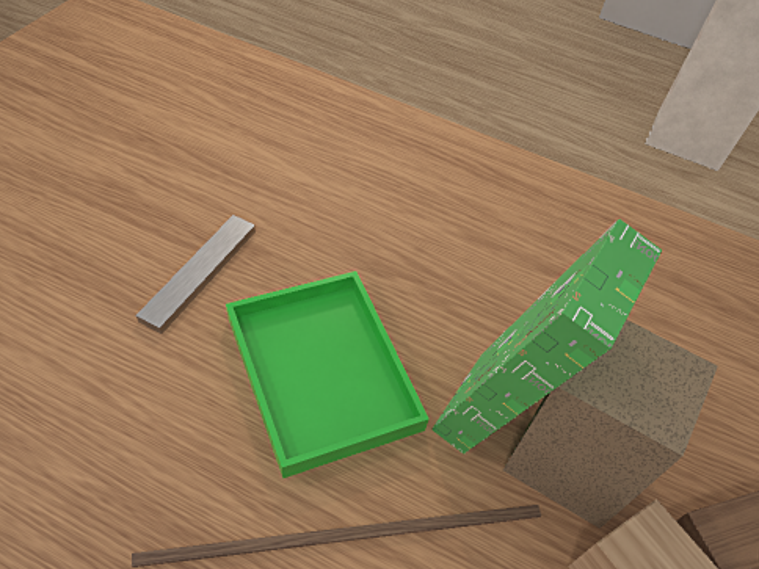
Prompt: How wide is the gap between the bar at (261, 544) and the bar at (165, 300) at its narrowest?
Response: 18.4 cm

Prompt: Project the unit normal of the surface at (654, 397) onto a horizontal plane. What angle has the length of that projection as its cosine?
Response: 90°

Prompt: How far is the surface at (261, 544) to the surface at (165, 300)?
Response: 22.9 cm

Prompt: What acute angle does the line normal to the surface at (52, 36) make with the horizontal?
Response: 90°

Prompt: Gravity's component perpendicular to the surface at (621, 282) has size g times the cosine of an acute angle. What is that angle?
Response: 14°

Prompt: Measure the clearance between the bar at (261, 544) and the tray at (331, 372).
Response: 4.4 cm

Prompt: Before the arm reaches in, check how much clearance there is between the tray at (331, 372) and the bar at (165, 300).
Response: 3.7 cm

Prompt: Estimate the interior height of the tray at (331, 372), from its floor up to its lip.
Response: 1.6 cm

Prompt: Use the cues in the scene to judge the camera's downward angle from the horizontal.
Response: 50°

